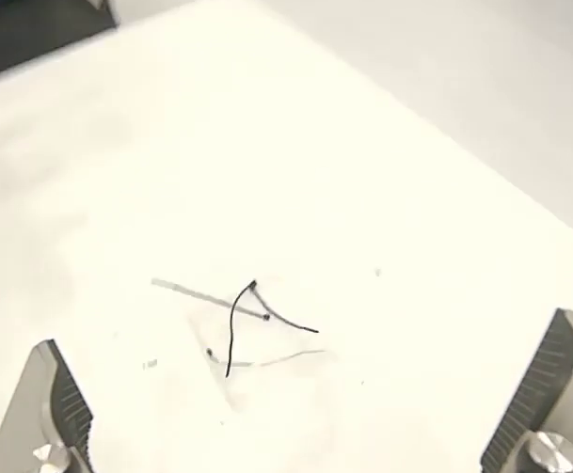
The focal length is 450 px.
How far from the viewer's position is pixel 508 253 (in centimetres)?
40.0

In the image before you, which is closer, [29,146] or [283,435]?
[283,435]

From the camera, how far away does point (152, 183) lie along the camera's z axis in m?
0.473

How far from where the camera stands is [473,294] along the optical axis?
0.375 metres

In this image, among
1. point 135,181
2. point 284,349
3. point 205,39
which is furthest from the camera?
point 205,39

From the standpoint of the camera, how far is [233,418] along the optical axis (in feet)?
1.030

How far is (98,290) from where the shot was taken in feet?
1.275

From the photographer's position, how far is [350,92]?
55.3cm

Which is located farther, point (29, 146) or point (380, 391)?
point (29, 146)

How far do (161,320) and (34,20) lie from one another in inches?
48.39

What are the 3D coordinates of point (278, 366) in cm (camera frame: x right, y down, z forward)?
(-0.1, 9.9, 34.0)

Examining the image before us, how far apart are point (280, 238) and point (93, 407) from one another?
217 mm

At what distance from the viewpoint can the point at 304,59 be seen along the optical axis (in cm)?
60.0

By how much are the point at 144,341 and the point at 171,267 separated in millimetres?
76

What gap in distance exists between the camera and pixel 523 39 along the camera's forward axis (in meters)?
1.931

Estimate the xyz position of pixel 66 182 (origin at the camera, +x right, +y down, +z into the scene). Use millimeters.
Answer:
(-227, -59, 478)

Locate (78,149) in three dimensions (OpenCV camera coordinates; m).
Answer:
(-0.227, -0.099, 0.510)

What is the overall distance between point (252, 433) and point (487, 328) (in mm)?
205

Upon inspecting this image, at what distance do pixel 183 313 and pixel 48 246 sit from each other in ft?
0.518

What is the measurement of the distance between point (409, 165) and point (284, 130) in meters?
0.142

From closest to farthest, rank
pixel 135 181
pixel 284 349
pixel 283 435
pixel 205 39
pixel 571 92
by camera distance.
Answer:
1. pixel 283 435
2. pixel 284 349
3. pixel 135 181
4. pixel 205 39
5. pixel 571 92

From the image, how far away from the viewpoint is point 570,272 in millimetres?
385

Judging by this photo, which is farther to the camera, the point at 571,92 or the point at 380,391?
the point at 571,92
